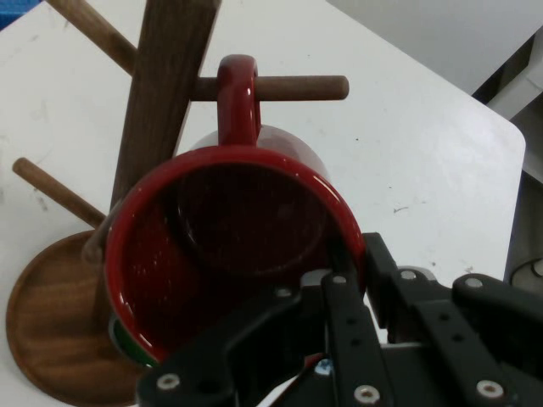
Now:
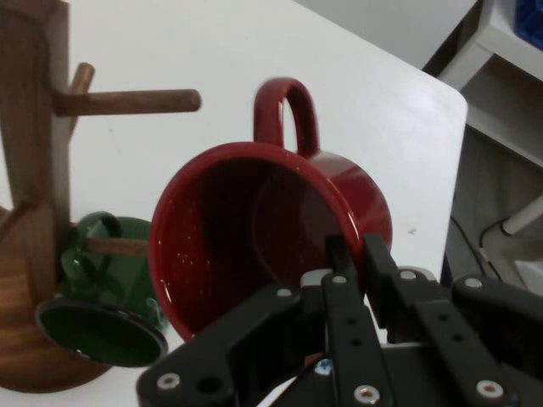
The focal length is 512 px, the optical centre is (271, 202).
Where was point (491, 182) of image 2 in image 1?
[525, 221]
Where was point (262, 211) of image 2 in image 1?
hidden
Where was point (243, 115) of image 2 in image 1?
[303, 134]
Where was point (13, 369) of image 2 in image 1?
[68, 380]
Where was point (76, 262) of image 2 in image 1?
hidden
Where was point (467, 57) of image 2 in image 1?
[517, 92]
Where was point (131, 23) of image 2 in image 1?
hidden
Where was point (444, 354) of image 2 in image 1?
on the gripper
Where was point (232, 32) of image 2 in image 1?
[297, 49]
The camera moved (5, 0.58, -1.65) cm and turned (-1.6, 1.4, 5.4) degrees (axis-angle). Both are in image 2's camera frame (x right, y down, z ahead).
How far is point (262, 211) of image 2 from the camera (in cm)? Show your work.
Match in image 1: hidden, so can't triangulate
Depth ≈ 26.7 cm
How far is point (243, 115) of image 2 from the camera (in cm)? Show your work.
Match in image 1: (303, 134)
Lens distortion: small
Without the rotation = (303, 134) rotated by (1.6, -1.4, -5.4) degrees = (283, 117)
Parallax in x = 283 - 243 = 40 px
Pixels from centre = 283 - 271 = 12 px
Depth = (focal length × move right - pixels from centre × move ahead) / parallax = (512 × 5 - 12 × (-1.65)) / 40 = (2560 - (-19.8)) / 40 = 2579.8 / 40 = 64.5 cm
